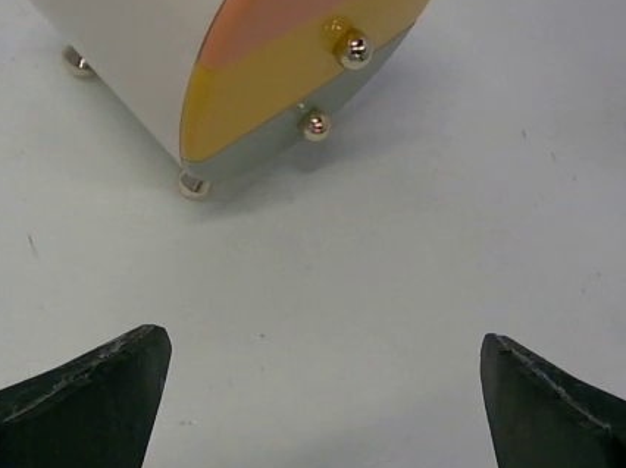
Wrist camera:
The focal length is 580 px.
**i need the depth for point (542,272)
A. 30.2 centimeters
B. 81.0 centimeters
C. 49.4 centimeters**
C. 49.4 centimeters

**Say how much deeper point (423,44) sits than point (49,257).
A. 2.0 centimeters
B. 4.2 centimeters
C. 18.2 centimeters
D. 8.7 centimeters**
C. 18.2 centimeters

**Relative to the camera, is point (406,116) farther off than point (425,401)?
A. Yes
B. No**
A. Yes

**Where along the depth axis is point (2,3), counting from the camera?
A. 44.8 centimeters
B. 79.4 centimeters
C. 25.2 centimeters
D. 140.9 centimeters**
A. 44.8 centimeters

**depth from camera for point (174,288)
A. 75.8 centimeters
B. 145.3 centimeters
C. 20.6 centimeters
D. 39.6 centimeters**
D. 39.6 centimeters

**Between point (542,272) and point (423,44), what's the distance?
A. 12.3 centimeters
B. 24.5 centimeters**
B. 24.5 centimeters

